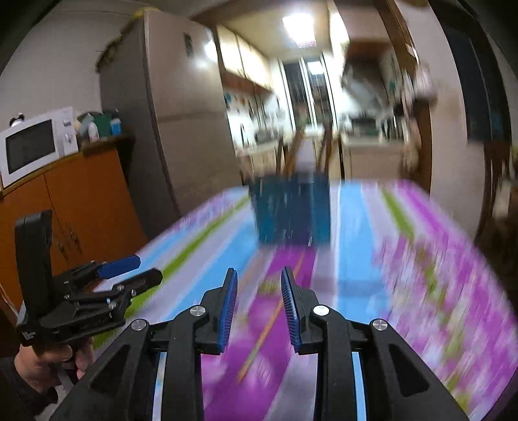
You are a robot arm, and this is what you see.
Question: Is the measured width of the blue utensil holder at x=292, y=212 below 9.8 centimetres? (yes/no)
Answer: no

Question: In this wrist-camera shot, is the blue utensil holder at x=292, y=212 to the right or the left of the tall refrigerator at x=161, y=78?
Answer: right

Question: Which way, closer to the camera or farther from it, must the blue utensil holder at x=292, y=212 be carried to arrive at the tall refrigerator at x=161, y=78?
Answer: farther

